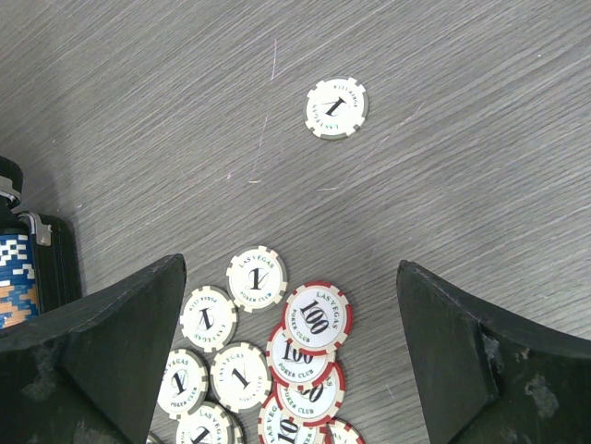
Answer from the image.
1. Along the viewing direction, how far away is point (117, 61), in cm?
Point (117, 61) sits about 30 cm away.
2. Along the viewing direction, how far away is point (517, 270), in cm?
Point (517, 270) sits about 20 cm away.
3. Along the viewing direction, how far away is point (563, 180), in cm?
Point (563, 180) sits about 20 cm away.
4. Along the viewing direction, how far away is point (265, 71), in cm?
Point (265, 71) sits about 26 cm away.
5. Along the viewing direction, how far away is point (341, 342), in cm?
Point (341, 342) sits about 21 cm away.
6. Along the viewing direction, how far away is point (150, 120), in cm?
Point (150, 120) sits about 29 cm away.
